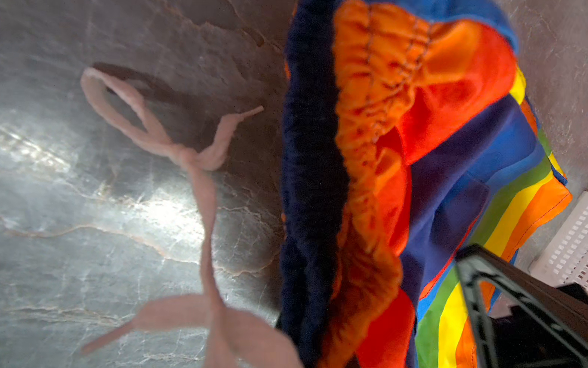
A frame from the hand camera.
<question>So how far away from us is the spot at pixel <36, 233> in this picture? (in mm)</question>
<answer>about 107 mm</answer>
<question>Determine whether the spot at pixel <184, 239> is positioned farther from the camera than the spot at pixel <36, 213>.</question>
<answer>yes</answer>
<question>What's the z-distance of the spot at pixel <520, 274> from the camera? (in mm)</question>
<answer>about 134 mm</answer>
